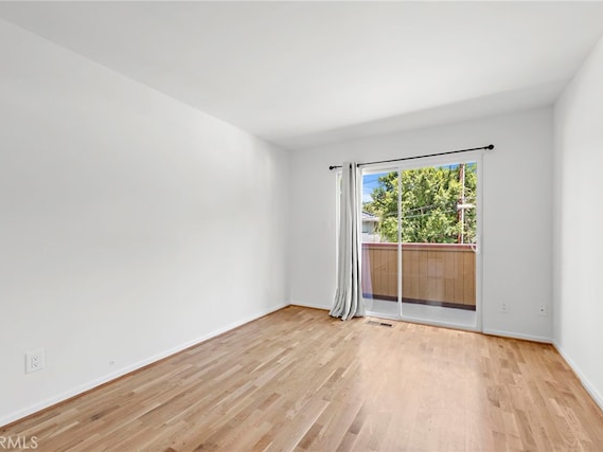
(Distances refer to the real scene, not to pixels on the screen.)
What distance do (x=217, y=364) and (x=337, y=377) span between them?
1.07 m

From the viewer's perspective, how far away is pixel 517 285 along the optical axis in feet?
10.1

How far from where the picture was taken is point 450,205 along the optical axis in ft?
11.6

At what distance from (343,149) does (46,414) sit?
13.1 feet

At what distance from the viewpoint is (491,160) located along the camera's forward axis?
324cm

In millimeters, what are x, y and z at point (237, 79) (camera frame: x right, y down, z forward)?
(-542, -1255, 2498)

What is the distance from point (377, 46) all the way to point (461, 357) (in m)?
2.75

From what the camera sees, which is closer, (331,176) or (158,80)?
(158,80)

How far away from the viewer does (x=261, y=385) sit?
2.23 metres

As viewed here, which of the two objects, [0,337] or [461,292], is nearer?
[0,337]

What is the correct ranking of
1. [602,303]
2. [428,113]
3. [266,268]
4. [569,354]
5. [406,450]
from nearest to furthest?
[406,450], [602,303], [569,354], [428,113], [266,268]

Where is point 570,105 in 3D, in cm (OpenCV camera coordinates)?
(235, -105, 244)

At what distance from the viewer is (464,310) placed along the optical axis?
3466 millimetres

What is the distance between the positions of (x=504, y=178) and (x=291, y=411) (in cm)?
319

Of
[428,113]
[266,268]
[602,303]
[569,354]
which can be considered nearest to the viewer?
[602,303]

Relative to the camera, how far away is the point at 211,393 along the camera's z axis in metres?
2.14

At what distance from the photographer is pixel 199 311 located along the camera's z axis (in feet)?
10.2

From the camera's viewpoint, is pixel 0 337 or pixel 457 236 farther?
pixel 457 236

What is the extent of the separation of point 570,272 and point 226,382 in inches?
120

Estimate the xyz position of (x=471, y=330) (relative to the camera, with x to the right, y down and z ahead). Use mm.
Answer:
(1987, 1228, 3312)

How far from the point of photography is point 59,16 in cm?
179

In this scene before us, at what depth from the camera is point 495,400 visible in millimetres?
1961

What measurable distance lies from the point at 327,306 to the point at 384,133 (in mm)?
2599
